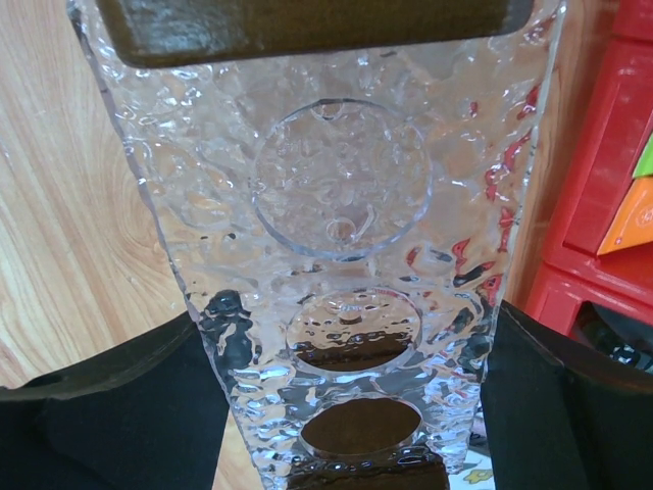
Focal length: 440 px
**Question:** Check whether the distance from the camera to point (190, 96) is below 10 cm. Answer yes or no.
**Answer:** yes

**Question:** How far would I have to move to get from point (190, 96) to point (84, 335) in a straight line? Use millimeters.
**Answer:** 238 mm

